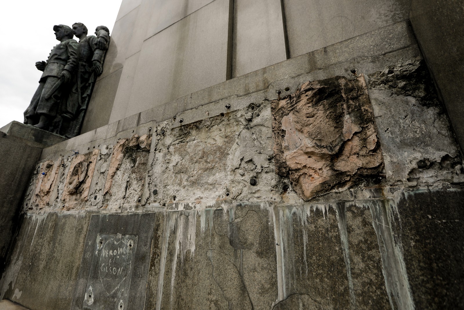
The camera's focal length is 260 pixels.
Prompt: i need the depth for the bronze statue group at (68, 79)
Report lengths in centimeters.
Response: 427.3 centimeters.

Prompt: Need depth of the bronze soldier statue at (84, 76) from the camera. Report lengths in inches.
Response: That's 184.2 inches.

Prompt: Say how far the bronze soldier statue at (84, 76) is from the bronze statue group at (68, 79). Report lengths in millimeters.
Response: That's roughly 441 millimeters.

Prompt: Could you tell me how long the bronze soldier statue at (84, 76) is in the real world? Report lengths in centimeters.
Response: It comes to about 207.5 centimeters.

